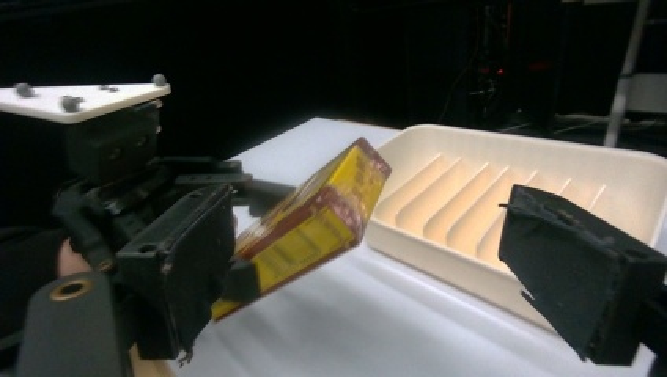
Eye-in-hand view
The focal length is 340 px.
Prompt: Looking at this photo, what's the depth of pixel column 147, row 168?
Response: 21.5 centimeters.

Prompt: Tell me if the packet at column 315, row 219 is nearer to the camera than 20 centimeters. (Y/N)
Response: Y.

Prompt: Check which of pixel column 603, row 157 and pixel column 497, row 21 is farther from the camera.
Response: Pixel column 497, row 21.

Prompt: Would pixel column 534, row 335 be more than 60 centimeters from the camera in this shot? (Y/N)
Response: N.

Prompt: If I'm looking through this camera, how far away is the tray at column 630, row 168?
Response: 27.9 centimeters.

